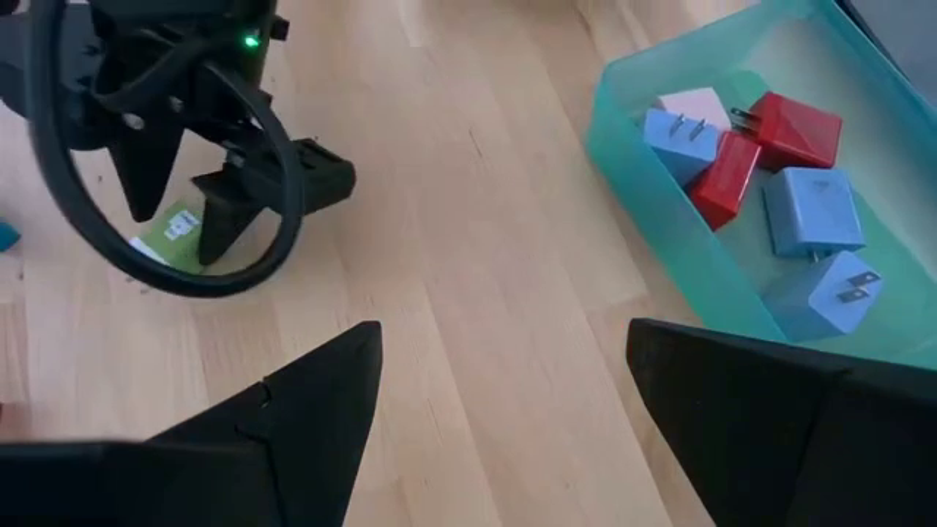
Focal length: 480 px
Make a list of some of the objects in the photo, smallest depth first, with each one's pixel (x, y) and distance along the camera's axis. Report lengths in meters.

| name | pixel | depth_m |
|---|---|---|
| blue plastic object | [826, 299] | 0.261 |
| blue plastic object | [687, 148] | 0.287 |
| red power adapter | [718, 195] | 0.287 |
| blue plastic object | [810, 211] | 0.310 |
| red power adapter | [789, 132] | 0.328 |
| teal plastic bin | [810, 51] | 0.341 |

